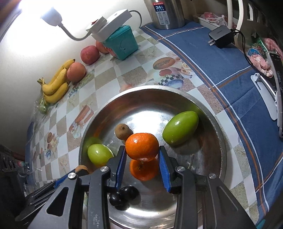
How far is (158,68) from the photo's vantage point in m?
0.22

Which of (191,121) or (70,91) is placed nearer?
(191,121)

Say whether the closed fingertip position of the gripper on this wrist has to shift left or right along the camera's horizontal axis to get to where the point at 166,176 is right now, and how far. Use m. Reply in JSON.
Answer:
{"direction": "right", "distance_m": 0.019}

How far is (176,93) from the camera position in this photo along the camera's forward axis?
148mm

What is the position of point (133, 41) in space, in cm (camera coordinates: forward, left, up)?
(23.9, 2.1, 22.2)

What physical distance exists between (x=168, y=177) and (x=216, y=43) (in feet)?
1.04

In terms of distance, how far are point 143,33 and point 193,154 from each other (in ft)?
1.35

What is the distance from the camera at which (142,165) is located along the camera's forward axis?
0.13m

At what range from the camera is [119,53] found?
0.818 ft

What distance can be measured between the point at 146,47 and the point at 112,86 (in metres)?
0.16

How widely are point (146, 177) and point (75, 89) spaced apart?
34.7 cm

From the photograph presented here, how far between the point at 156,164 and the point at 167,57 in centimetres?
23.1

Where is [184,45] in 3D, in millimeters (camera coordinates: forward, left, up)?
(219, -116, 202)

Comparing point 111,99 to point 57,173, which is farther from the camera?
point 57,173

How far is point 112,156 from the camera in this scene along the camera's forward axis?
0.17 meters

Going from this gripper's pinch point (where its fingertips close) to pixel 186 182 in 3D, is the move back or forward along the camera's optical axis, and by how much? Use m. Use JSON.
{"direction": "back", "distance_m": 0.068}

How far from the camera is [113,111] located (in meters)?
0.20

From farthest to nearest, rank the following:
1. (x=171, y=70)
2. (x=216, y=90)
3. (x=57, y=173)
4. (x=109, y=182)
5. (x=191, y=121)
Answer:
(x=57, y=173)
(x=171, y=70)
(x=216, y=90)
(x=191, y=121)
(x=109, y=182)

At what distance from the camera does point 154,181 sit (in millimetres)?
148

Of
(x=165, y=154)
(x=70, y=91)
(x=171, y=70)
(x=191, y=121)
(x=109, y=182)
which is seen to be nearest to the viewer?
(x=109, y=182)

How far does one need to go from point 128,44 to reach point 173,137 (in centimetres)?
26.3

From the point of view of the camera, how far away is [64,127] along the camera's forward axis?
26.9cm

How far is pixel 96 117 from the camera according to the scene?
189mm

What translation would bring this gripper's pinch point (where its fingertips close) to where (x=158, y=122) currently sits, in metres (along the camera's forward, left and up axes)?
(0.049, -0.028, 0.035)

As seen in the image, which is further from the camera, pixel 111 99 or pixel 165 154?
pixel 111 99

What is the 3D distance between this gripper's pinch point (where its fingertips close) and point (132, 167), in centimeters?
3.0

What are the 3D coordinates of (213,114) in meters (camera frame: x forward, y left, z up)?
(0.148, -0.117, 0.012)
